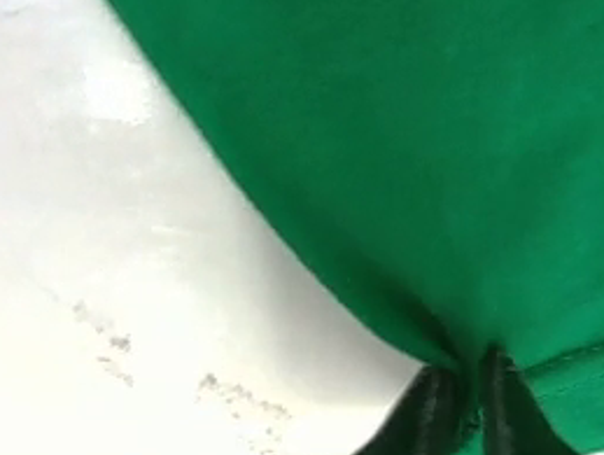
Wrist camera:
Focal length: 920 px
What is the distance between the camera and the spot at (31, 15) (mm)? 115
What is the distance between the camera and the spot at (343, 80) (mm)? 119
What is the distance between the camera and the spot at (157, 141) (mm)? 124
What is the distance between the camera and the spot at (250, 52) (mm)? 117
